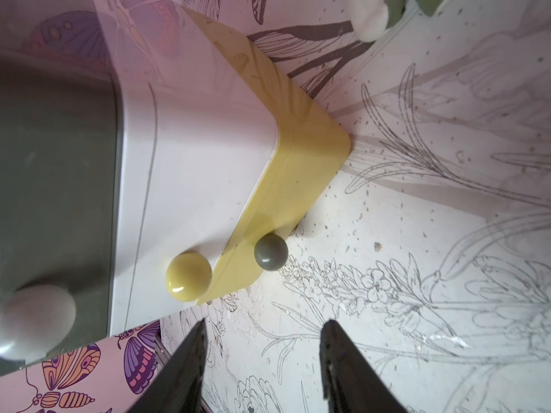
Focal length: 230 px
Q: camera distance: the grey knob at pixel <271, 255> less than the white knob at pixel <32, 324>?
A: no
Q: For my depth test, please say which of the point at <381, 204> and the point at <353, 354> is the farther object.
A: Looks like the point at <381, 204>.
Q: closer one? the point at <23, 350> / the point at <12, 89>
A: That would be the point at <12, 89>.
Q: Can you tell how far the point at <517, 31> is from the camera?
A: 11.0 cm from the camera.
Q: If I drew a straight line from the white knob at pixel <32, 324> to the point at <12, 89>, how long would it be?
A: Just about 8.8 cm.
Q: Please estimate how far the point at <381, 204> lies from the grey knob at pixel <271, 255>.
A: ~8.7 cm
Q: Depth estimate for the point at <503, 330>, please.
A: 12.3 cm.
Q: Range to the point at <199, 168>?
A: Around 10.7 cm.
